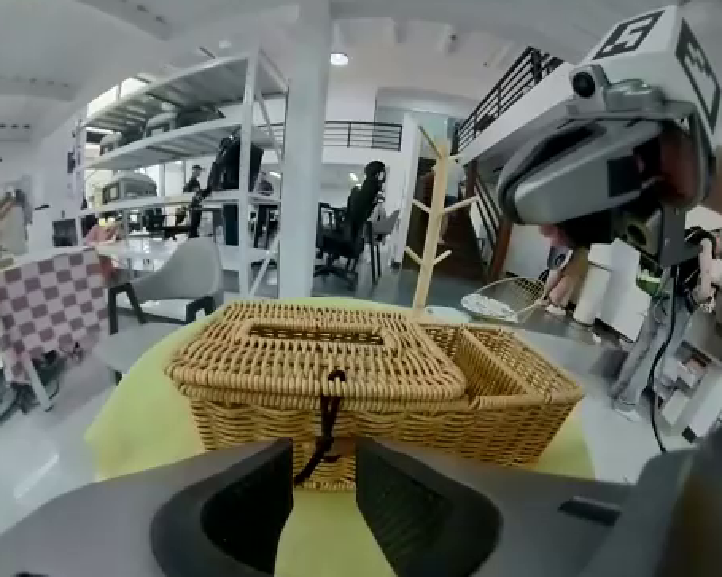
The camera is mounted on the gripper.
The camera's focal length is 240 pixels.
The camera sees the surface at x=299, y=204 at a depth of 1.64 meters.
From the look of it, the surface at x=147, y=194 is 1.47 meters from the camera.
Looking through the camera, the surface at x=387, y=131 is about 6.14 meters away.
The real-world distance between the surface at x=147, y=194 and the surface at x=295, y=294 is approximately 1.52 meters.
Between the surface at x=121, y=201 and the surface at x=407, y=242, the lens is nearest to the surface at x=121, y=201.
The depth of the surface at x=411, y=288 is 2.54 meters.
Measured from the camera, the surface at x=295, y=294 is 1.82 meters away.
From the surface at x=407, y=242 to the surface at x=411, y=288 it is 1.23 meters.
